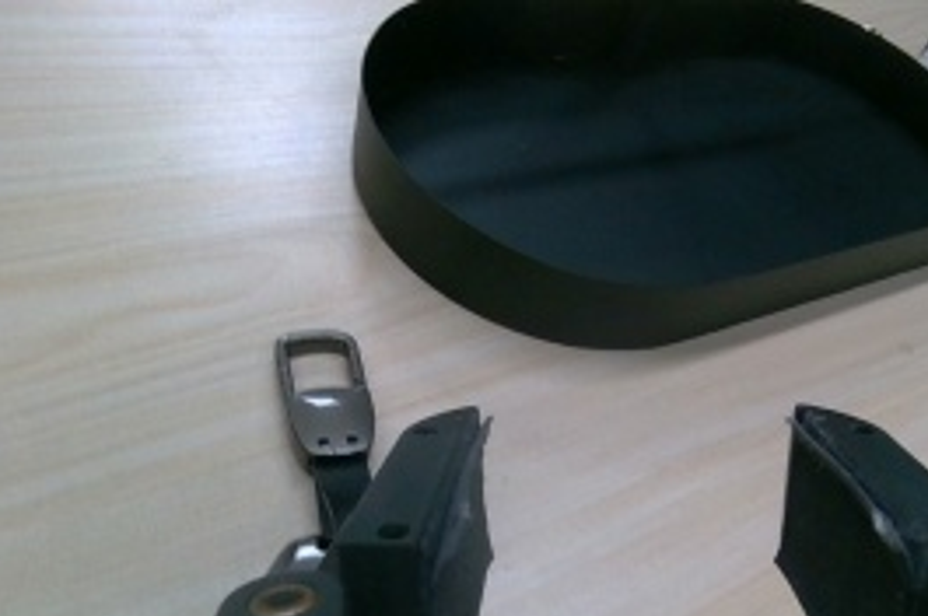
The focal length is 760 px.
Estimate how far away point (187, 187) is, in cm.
22.4
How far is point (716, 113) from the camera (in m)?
0.339
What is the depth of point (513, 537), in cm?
19.0
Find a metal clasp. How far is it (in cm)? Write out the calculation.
Pixel: (330, 411)
Edges: (288, 402), (367, 384)
Size in the image = √((367 − 288)² + (402 − 384)²) = 81 px
Actual size ≈ 2.0 cm
Depth = focal length × actual size / size in the image = 760 × 2.0 / 81 = 18.8 cm
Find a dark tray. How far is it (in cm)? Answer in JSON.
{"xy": [653, 166], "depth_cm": 30.1}
